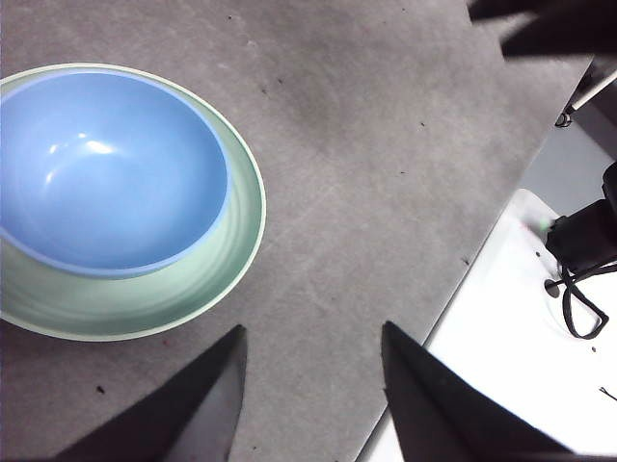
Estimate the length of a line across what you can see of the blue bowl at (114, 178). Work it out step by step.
Actual span ≈ 12.5 cm
Edge pixels: (115, 71), (115, 277)
Apparent span = 277 − 71 = 206 px
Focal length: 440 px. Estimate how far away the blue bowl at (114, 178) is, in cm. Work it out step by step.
Depth = focal length × actual span / apparent span = 440 × 12.5 / 206 = 26.7 cm
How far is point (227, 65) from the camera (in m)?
0.396
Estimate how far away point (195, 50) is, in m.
0.389
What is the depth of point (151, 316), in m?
0.260
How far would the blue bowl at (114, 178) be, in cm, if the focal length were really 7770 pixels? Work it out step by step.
Depth = focal length × actual span / apparent span = 7770 × 12.5 / 206 = 471.5 cm
